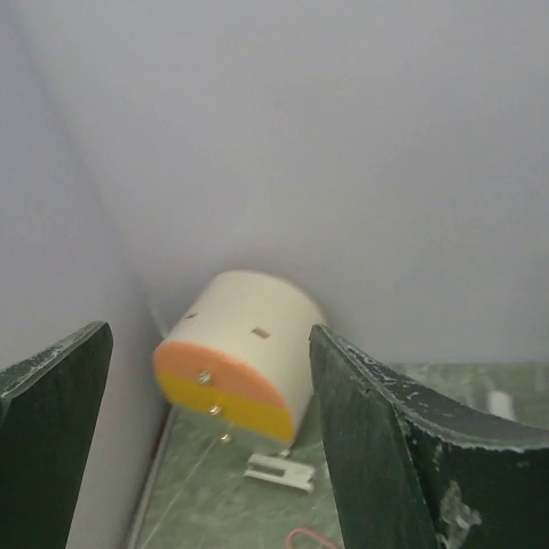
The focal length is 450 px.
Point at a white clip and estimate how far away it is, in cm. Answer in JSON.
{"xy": [272, 469], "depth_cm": 68.5}
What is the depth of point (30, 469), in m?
0.095
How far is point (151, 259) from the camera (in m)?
0.762
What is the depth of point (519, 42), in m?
0.464
